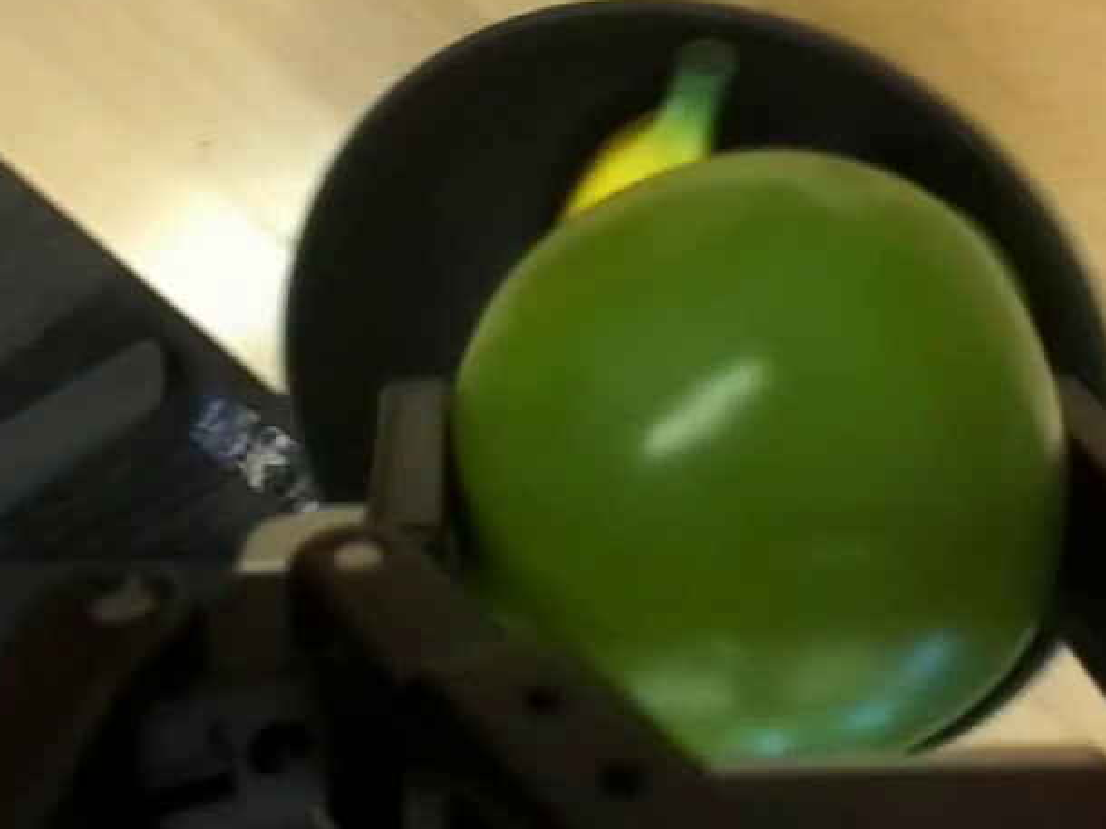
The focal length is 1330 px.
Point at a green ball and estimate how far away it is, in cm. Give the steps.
Position in the image: (758, 425)
Edge pixels: (456, 465), (1062, 444)
Apparent size = √((1062 − 456)² + (465 − 444)²) = 606 px
Actual size ≈ 6.4 cm
Depth = focal length × actual size ÷ apparent size = 1330 × 6.4 ÷ 606 = 14.0 cm
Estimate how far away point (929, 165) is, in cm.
25.9
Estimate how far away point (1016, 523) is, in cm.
13.6
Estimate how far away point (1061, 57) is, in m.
0.278
